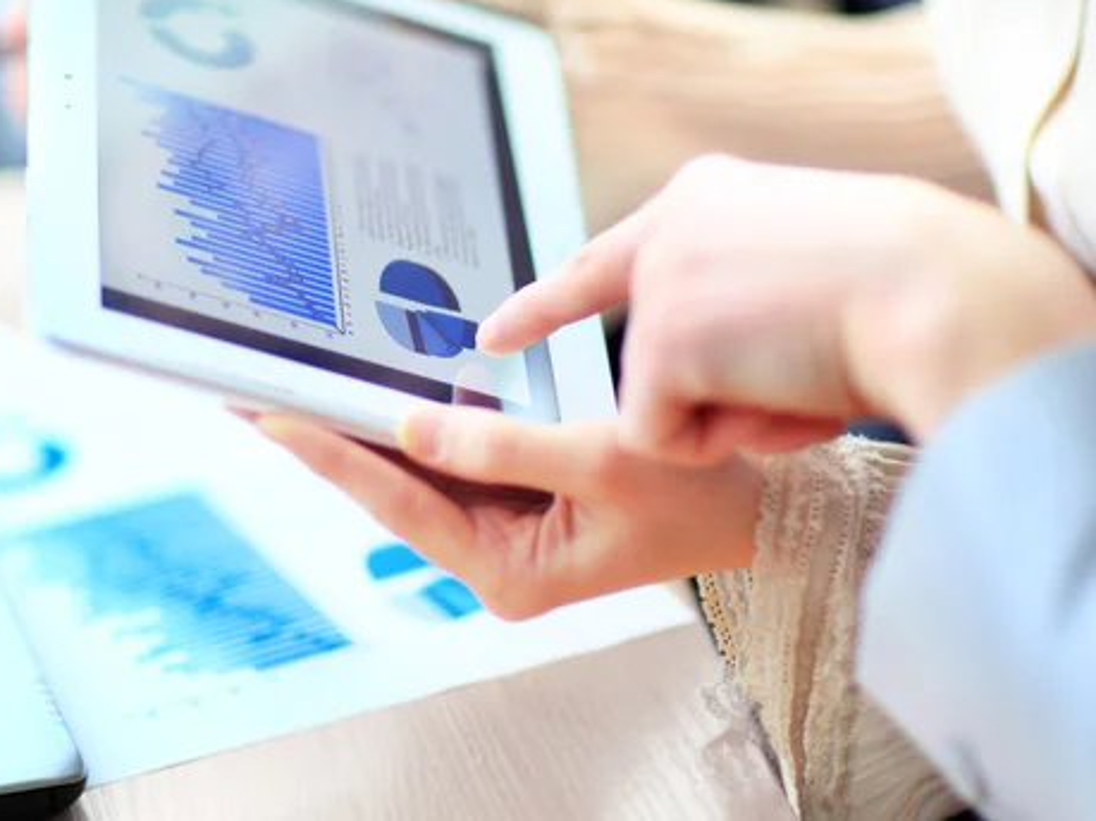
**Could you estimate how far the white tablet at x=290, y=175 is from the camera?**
about 30.8 inches

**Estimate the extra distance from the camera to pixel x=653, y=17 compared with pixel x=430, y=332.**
about 11.0 inches

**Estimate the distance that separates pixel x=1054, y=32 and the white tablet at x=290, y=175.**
about 10.2 inches

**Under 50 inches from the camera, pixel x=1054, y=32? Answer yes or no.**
yes

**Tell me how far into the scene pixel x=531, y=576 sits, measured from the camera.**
about 29.2 inches

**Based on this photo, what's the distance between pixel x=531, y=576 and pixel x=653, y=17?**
about 14.0 inches

